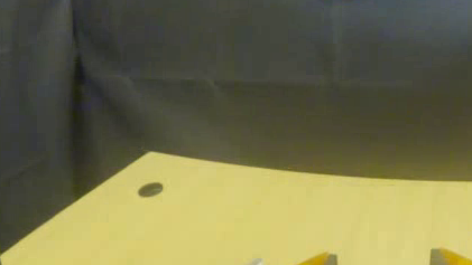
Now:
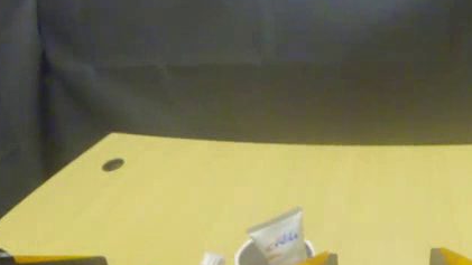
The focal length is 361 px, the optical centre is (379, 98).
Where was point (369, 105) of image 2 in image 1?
[450, 136]
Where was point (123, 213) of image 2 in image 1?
[162, 249]
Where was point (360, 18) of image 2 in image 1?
[447, 37]
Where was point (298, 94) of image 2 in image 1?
[370, 121]
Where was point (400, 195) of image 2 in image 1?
out of view
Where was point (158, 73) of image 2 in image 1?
[206, 88]
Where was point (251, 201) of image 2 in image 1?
[316, 245]
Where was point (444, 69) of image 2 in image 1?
out of view
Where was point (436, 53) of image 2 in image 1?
out of view
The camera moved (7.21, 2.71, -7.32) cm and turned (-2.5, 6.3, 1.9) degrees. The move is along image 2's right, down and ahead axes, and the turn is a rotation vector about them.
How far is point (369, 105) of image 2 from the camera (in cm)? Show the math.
In image 1: (450, 136)
Lens distortion: too large to triangulate
Depth ≈ 66.3 cm
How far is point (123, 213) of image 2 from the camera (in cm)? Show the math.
In image 1: (162, 249)
Lens distortion: too large to triangulate
Depth ≈ 45.6 cm
